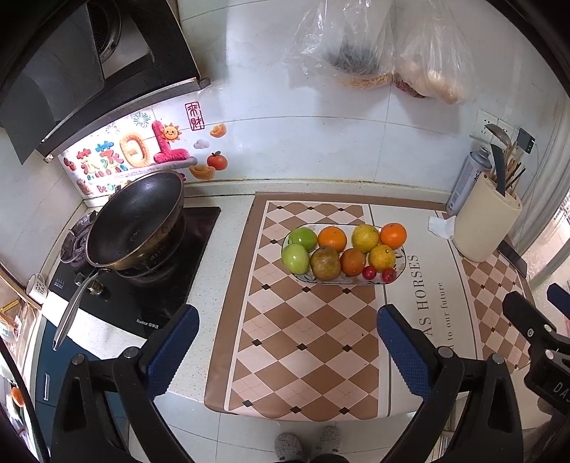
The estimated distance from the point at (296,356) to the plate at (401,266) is 28.5 cm.
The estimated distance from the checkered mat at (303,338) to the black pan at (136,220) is 52.9 cm.
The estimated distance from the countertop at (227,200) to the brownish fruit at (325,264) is 37.9 cm.
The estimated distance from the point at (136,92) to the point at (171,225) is 32.0 cm.
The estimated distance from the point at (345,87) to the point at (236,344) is 57.3 cm.
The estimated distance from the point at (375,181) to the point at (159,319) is 65.8 cm.
